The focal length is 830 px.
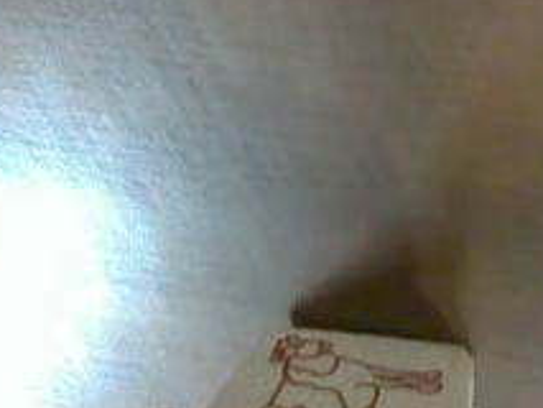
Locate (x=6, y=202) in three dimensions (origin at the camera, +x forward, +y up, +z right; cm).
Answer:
(13.1, 0.0, -4.1)

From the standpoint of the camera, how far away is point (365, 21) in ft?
0.31

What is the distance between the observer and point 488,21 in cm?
9.0

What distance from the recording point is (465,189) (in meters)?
0.10

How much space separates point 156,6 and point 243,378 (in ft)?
0.15

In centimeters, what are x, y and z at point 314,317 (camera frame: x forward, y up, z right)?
(11.8, -1.6, 0.6)

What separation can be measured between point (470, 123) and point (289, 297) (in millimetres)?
38

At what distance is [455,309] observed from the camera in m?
0.11

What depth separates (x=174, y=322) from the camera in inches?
5.08

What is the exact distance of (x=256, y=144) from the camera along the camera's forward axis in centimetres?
10.9

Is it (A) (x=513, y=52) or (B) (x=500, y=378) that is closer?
(A) (x=513, y=52)

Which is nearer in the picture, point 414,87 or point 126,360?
point 414,87

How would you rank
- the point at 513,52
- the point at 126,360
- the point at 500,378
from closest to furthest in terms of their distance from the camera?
1. the point at 513,52
2. the point at 500,378
3. the point at 126,360

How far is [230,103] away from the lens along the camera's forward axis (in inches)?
4.22

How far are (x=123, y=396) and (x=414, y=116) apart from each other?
7.3cm

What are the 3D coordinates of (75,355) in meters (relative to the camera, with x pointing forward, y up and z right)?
(0.141, -0.025, -0.032)

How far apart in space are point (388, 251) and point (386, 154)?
14mm

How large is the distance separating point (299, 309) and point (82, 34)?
0.158 ft

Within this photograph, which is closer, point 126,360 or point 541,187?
point 541,187

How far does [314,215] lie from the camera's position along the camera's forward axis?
0.362 feet

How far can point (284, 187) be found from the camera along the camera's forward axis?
0.11 metres

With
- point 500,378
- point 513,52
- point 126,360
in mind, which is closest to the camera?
point 513,52
